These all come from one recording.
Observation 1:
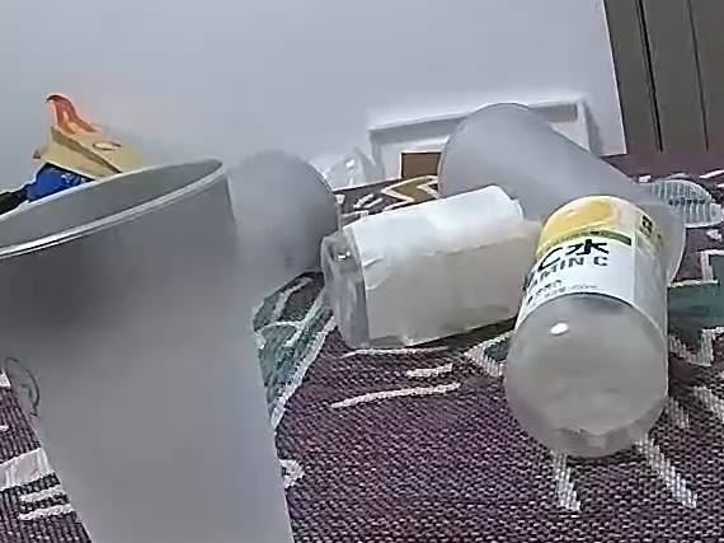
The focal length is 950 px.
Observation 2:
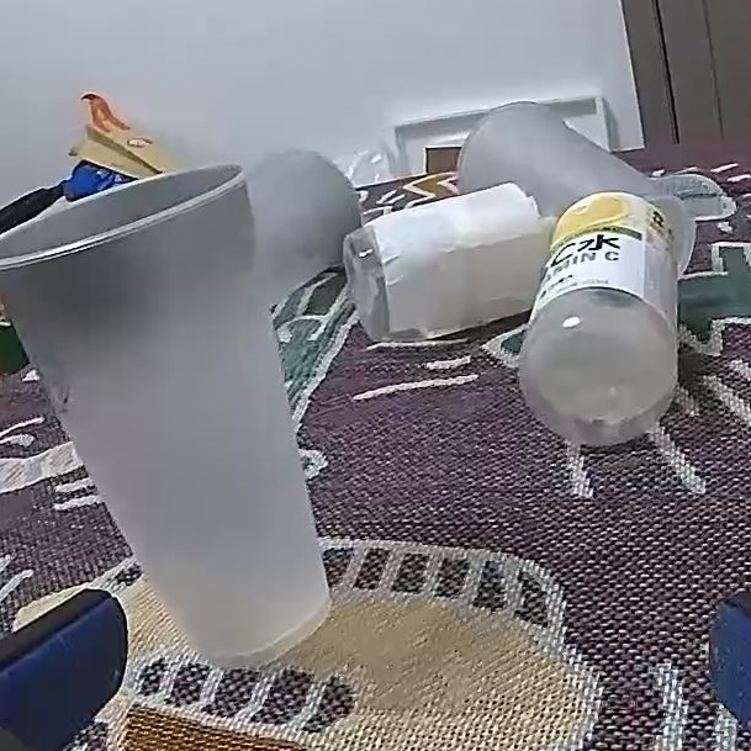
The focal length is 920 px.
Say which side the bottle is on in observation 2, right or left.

Right

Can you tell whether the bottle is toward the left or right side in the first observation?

Right

